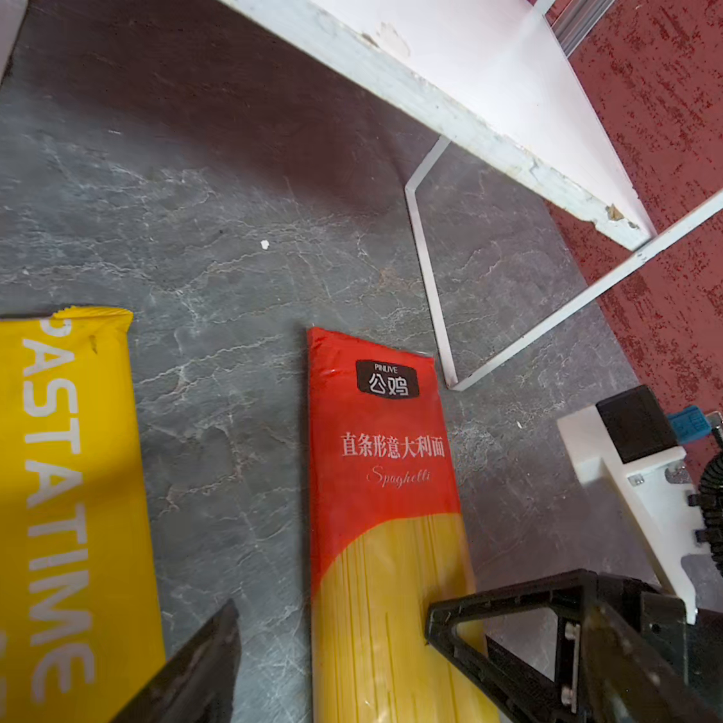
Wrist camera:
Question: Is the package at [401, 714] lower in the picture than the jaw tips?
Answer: Yep.

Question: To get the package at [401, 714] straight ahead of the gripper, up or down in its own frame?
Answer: Down.

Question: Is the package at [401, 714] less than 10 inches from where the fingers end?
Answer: Yep.

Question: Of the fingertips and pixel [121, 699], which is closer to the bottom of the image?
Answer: Pixel [121, 699].

